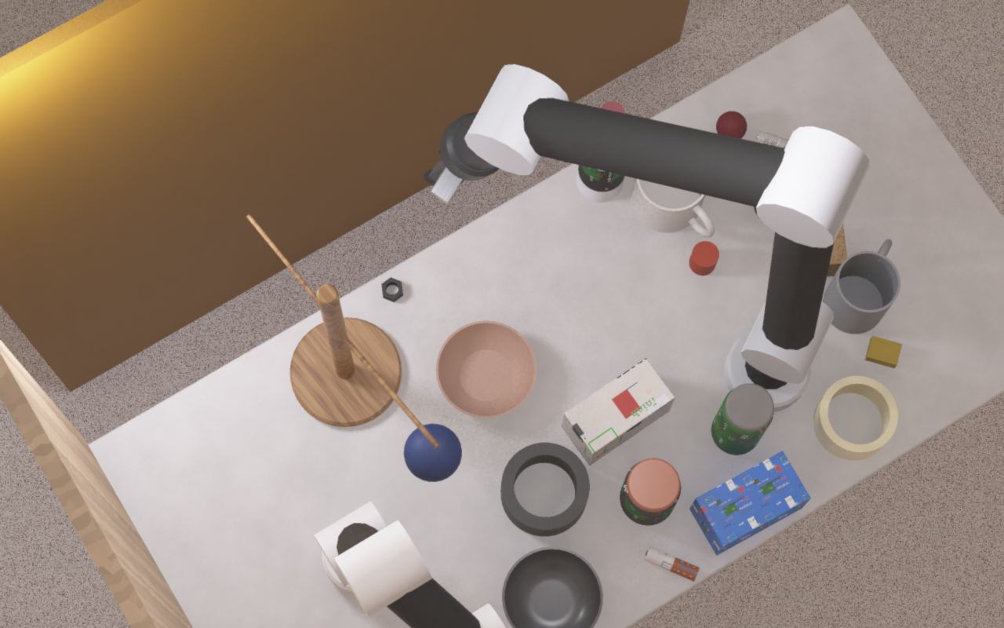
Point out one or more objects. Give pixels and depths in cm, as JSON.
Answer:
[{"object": "mug", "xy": [863, 290], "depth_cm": 251.3}, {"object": "jar", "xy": [742, 419], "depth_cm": 232.8}]

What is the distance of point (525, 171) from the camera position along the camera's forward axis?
2.075 meters

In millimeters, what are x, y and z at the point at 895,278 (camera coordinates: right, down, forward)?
(480, -44, 2431)

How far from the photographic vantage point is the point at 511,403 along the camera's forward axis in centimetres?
245.0

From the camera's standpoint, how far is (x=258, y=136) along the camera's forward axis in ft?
8.871

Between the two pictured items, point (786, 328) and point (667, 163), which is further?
point (786, 328)

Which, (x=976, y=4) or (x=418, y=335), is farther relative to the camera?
(x=976, y=4)

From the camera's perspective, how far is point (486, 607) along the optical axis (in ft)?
7.022

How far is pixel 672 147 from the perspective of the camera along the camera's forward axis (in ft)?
6.374

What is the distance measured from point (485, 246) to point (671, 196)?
24.5 cm

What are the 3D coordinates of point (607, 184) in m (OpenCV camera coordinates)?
(0.131, -0.161, 2.481)

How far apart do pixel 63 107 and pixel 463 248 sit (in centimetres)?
53.1

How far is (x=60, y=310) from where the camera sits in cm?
285.6

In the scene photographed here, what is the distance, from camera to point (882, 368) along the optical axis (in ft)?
8.168

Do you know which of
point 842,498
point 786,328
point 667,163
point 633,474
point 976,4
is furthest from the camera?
point 976,4

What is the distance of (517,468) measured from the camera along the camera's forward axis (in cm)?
239.8

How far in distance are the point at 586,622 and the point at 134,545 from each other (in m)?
0.549

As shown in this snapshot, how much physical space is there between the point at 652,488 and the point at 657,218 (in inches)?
13.98
